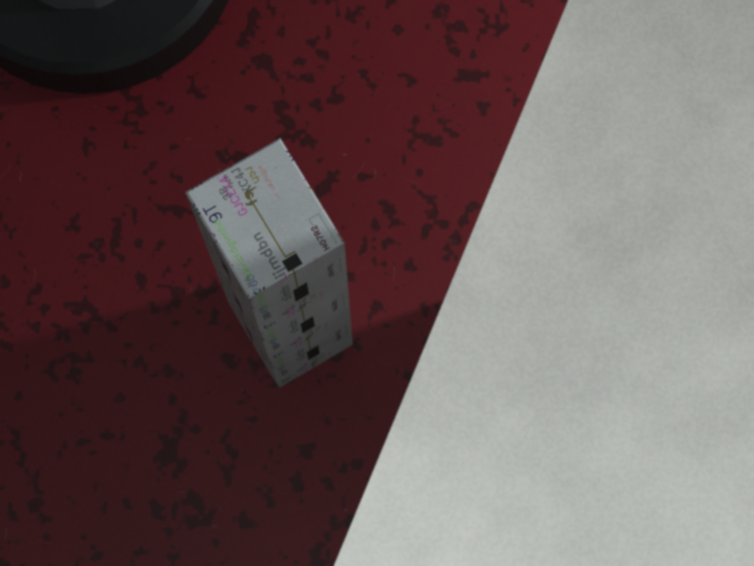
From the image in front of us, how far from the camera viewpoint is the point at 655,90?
0.36m

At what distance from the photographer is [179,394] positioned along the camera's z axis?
0.81 m

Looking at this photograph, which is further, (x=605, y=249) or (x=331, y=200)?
(x=331, y=200)

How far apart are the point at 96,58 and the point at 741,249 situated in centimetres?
51.1

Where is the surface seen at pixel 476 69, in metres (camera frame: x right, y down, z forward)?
(0.048, -0.103, 0.844)

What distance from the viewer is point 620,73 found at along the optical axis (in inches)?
14.10

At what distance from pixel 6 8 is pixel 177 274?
0.481ft

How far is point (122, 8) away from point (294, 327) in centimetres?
19.8

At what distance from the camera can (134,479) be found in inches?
31.45

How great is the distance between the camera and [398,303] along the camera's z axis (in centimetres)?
81.7

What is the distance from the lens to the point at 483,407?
1.123 ft

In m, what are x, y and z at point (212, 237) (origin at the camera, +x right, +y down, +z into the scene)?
(-0.059, -0.016, 0.629)

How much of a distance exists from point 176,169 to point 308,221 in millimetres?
217

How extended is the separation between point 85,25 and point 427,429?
1.686ft

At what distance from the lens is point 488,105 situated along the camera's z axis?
33.05 inches

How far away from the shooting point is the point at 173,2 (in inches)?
32.06

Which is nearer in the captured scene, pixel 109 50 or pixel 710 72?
pixel 710 72

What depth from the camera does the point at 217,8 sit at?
83.3cm

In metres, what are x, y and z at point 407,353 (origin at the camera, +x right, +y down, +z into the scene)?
(0.014, 0.033, 0.812)

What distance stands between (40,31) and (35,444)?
0.19 meters
